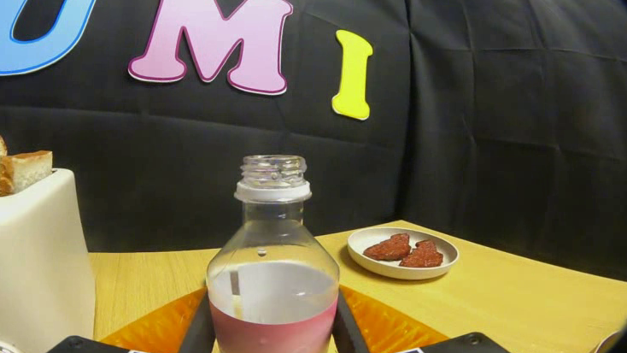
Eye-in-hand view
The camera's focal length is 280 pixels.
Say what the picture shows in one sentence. A clear plastic bottle without a cap stands between a gripper's orange fingers at a wooden table, with a plate of reddish-brown food behind it.
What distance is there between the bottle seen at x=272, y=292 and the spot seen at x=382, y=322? Close to 5.0 cm.
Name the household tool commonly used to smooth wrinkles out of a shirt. An iron
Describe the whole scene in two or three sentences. A light wooden table stands in front of a black fabric backdrop decorated with large colourful letters. An uncapped clear bottle with a pink lower part is in front of the gripper, and a white dish with two reddish-brown pieces of food sits further back. On the left, a white container holds what looks like bread.
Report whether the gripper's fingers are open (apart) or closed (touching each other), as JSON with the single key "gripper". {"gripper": "open"}
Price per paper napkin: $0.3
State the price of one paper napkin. $0.3
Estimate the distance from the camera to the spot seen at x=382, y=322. About 10.3 cm from the camera.
